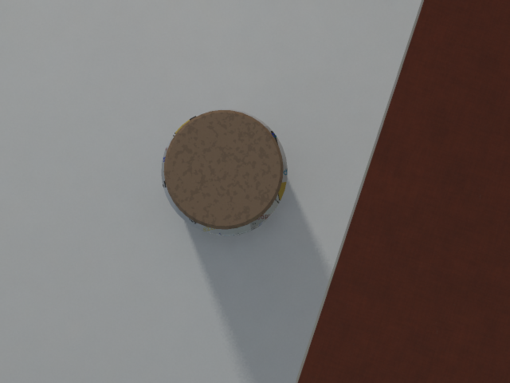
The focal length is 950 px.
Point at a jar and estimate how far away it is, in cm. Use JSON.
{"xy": [224, 171], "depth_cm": 63.1}
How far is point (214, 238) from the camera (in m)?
0.742
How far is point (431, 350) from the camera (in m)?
1.579
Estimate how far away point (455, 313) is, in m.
1.582
